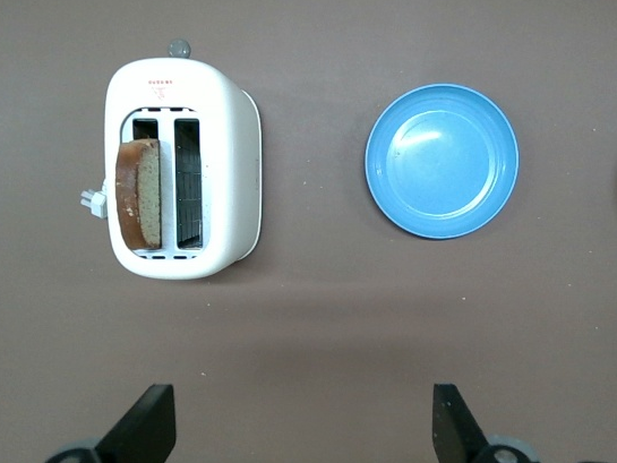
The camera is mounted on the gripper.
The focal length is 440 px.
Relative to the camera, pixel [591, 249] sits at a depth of 58 cm.
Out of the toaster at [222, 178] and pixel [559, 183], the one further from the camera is pixel [559, 183].
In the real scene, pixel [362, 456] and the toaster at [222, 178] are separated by 45 cm, point to point.
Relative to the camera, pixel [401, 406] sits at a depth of 61 cm.
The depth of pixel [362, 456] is 63 cm.
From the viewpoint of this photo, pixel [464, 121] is 56 cm away.
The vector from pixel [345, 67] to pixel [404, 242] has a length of 25 cm.
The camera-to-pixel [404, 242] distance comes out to 59 cm.
